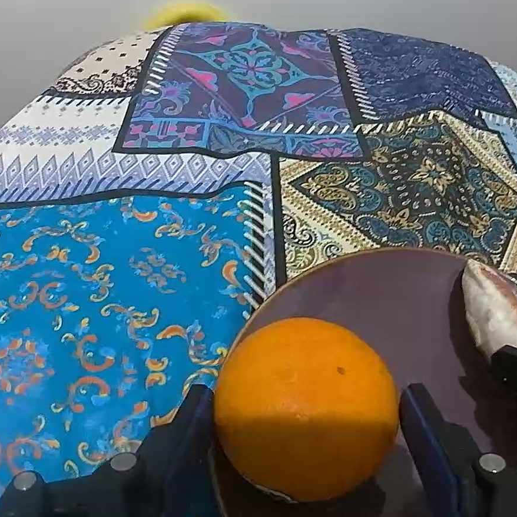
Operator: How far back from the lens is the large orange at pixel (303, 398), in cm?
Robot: 9.8 cm
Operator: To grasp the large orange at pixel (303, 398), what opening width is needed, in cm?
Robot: 5.8 cm
